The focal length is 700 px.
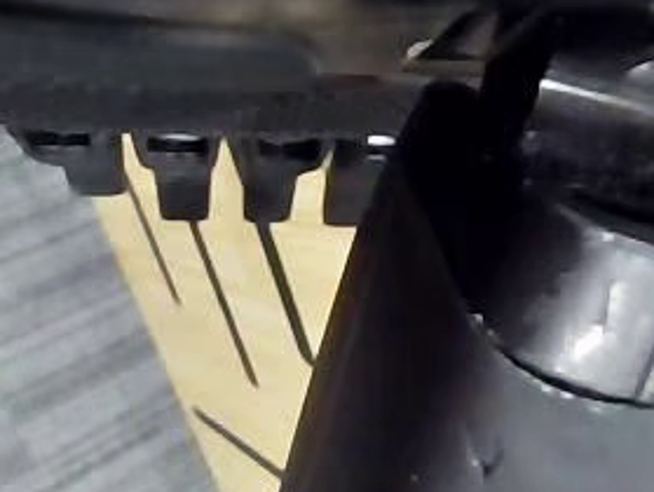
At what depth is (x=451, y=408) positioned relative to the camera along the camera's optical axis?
5.3 centimetres

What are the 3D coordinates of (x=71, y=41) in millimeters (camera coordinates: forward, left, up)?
(53, 19, 15)

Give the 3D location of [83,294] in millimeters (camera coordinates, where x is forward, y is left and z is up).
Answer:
(674, 241, -47)

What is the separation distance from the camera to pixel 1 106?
0.077 meters

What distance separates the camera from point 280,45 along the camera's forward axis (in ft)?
0.179

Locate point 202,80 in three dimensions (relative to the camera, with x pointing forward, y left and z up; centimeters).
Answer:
(6.0, 1.1, 1.4)

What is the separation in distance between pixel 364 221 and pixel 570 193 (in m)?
0.018

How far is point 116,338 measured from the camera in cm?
69.3

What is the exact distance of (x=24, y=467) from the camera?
2.150ft

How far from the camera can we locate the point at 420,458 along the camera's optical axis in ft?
0.178

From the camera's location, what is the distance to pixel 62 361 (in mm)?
667

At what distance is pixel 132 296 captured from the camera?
2.290ft

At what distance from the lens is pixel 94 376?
0.685m

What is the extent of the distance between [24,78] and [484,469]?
4.9cm

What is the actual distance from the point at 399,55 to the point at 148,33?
1.9cm

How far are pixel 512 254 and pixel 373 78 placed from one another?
0.020m
